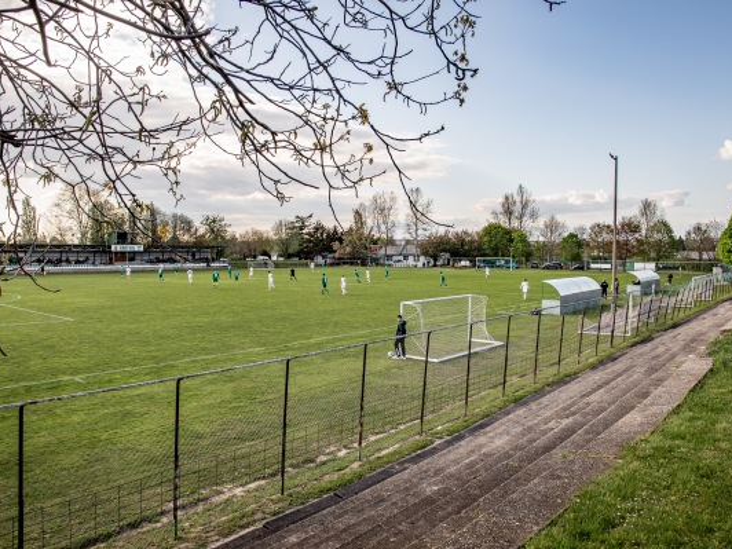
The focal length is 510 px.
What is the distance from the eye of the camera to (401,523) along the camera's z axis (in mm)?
6212

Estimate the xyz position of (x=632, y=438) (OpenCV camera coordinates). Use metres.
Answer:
(4.30, 2.65, 8.21)

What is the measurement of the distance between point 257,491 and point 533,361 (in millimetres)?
10981

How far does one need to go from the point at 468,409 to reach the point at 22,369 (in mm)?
13261

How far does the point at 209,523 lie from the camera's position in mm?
6673

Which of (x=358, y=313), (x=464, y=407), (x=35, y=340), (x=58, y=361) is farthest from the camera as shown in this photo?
(x=358, y=313)

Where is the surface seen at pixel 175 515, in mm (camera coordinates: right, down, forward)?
(-2257, 2859, 6172)

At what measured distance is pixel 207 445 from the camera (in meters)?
9.53

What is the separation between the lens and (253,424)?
10.5 m

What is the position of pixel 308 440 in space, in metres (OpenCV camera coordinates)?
(-1.07, 3.15, 9.75)

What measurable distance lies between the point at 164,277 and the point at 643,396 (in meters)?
60.4

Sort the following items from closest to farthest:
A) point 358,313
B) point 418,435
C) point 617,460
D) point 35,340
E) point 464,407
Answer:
point 617,460 → point 418,435 → point 464,407 → point 35,340 → point 358,313

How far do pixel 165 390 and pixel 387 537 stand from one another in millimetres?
8824

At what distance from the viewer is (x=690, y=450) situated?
7.04 m

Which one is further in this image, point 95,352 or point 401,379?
point 95,352

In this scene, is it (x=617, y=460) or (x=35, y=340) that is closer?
(x=617, y=460)

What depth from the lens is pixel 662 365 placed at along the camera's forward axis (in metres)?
14.0

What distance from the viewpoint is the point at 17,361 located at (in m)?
16.8

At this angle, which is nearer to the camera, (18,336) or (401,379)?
(401,379)

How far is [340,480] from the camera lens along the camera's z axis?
775cm

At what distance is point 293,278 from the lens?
58367 mm

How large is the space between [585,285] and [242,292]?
2566 centimetres

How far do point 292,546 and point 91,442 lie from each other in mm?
5649
